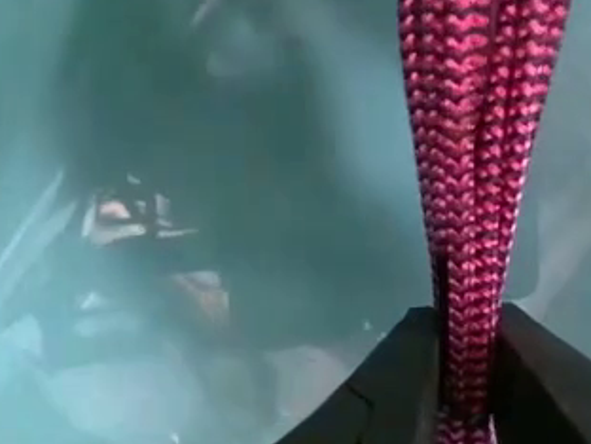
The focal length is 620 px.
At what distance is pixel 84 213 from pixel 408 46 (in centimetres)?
6.6

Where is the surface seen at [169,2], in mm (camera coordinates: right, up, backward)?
(-21, 37, -109)

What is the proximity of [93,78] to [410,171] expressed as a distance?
58 mm

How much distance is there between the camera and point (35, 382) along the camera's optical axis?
0.122 metres

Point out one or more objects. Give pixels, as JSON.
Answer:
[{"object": "magenta braided cable", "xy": [482, 93]}]

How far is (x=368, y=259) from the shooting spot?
0.393 feet

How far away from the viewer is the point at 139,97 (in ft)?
0.377

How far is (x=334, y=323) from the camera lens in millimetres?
122

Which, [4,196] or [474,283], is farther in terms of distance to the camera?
[4,196]

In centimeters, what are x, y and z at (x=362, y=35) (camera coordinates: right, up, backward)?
(1.2, 3.4, -11.0)

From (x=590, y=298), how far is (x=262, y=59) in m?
0.081

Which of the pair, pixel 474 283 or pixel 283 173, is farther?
pixel 283 173

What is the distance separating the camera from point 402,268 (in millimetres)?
121

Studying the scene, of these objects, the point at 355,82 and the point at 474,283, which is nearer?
the point at 474,283

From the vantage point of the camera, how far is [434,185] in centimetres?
8.5

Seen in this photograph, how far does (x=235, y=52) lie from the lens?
111 millimetres

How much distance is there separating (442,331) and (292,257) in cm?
4.1

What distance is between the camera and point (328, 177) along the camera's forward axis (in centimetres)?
11.6
